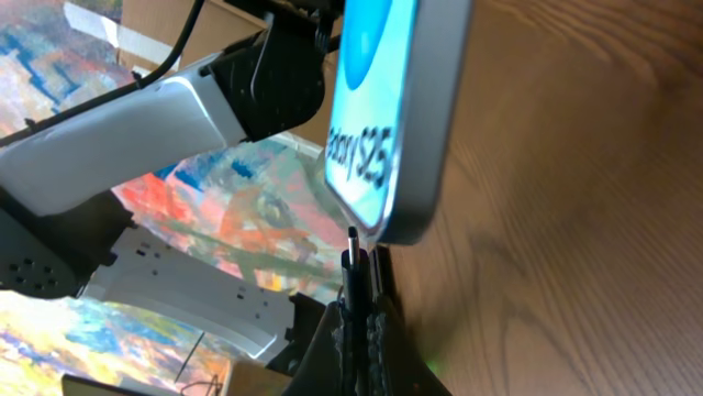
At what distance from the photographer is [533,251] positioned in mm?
336

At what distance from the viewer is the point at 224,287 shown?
0.365 meters

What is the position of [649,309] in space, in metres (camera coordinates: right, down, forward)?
(0.200, 0.075, 0.234)

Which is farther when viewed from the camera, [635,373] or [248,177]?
[248,177]

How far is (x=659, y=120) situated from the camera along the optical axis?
0.273 metres

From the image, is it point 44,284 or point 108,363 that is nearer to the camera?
point 44,284

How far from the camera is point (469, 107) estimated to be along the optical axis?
53.6cm

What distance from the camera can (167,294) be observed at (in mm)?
333

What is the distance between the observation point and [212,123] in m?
0.236

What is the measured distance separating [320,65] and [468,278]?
0.966 ft

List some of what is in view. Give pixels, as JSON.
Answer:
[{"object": "charger", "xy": [352, 255]}]

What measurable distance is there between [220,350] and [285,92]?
5.044 feet

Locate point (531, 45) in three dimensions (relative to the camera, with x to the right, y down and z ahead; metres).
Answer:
(0.235, -0.193, 0.454)

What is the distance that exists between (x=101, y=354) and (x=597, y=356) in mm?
1846

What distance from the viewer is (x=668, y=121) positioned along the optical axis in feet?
0.874

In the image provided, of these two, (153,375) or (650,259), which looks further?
(153,375)

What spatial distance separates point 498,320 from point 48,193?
0.392m

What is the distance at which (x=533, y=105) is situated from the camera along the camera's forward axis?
40.8 centimetres
